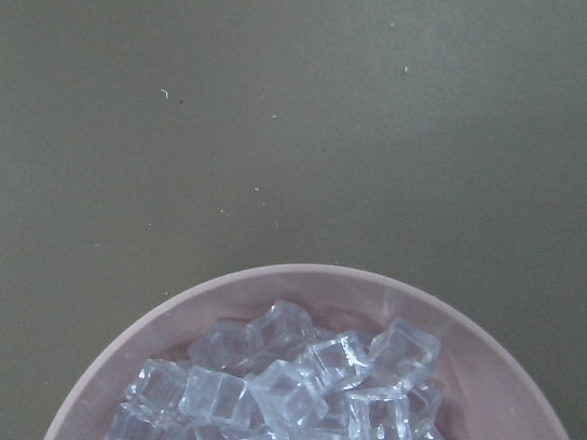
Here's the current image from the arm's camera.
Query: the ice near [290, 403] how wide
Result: Approximately 0.9 inches.
